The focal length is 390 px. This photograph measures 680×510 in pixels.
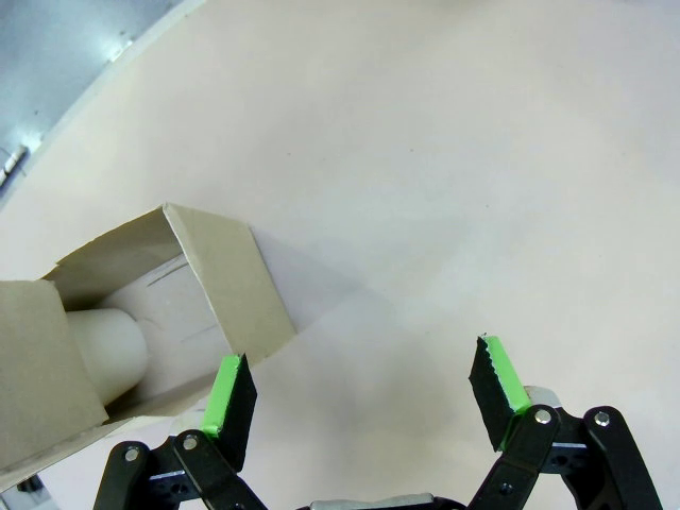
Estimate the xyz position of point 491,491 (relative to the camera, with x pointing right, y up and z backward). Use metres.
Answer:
(0.032, -0.049, -0.067)

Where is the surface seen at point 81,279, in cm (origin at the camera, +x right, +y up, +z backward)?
(-16.0, -1.2, -20.1)

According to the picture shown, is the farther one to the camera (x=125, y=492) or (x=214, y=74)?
(x=214, y=74)

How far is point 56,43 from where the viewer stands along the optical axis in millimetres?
1379

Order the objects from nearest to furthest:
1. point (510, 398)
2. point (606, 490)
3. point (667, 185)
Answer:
point (606, 490), point (510, 398), point (667, 185)

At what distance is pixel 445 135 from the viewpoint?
237mm

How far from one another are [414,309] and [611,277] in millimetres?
140

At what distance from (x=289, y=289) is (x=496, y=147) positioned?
0.165 meters

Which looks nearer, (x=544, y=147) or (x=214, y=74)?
(x=544, y=147)

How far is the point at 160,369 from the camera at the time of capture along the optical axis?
255 millimetres

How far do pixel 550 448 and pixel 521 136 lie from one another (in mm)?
212

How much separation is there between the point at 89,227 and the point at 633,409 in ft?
1.467

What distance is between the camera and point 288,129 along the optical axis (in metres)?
0.251

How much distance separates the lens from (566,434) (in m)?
0.086

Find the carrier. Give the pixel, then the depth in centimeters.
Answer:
[160, 307], 25.8 centimeters

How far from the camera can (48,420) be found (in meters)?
0.125

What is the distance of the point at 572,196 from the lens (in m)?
0.223

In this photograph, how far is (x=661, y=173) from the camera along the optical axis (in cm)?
21.2
